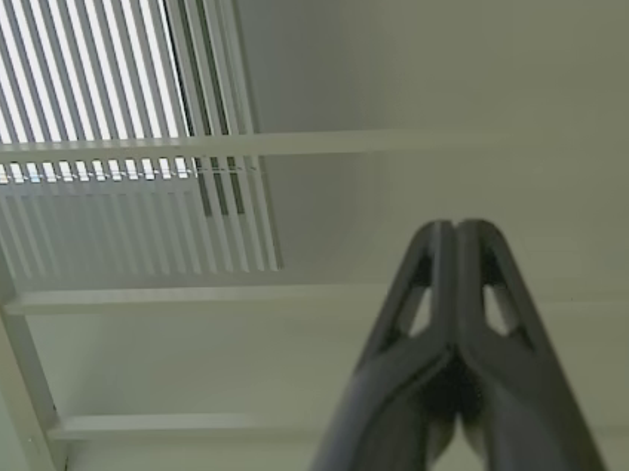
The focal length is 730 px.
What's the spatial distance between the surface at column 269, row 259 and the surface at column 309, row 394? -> 0.206 m.
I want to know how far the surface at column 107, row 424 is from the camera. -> 1.069 m.
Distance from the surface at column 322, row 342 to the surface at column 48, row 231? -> 0.436 m.
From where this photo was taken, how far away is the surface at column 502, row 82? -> 0.991 m.
